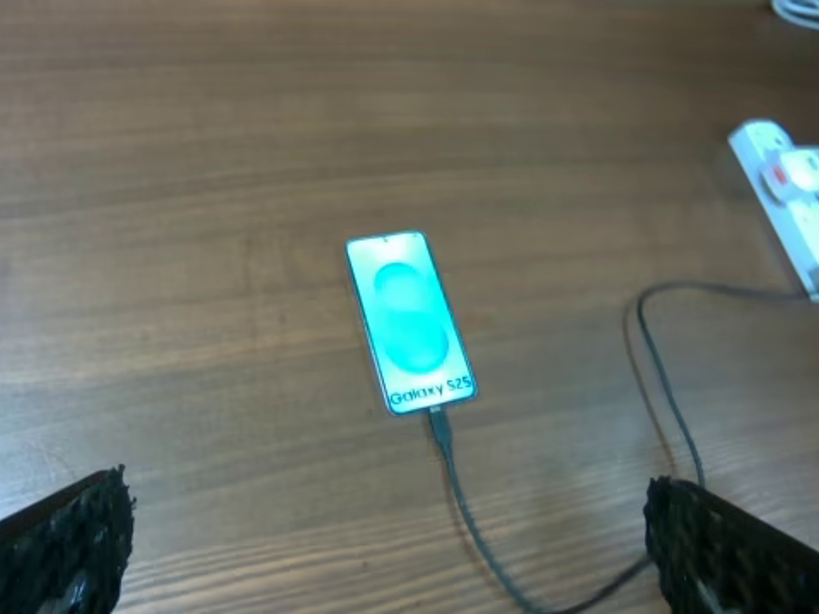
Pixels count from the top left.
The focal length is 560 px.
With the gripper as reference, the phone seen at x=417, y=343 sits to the right.
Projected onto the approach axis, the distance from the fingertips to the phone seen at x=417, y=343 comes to three hundred millimetres.
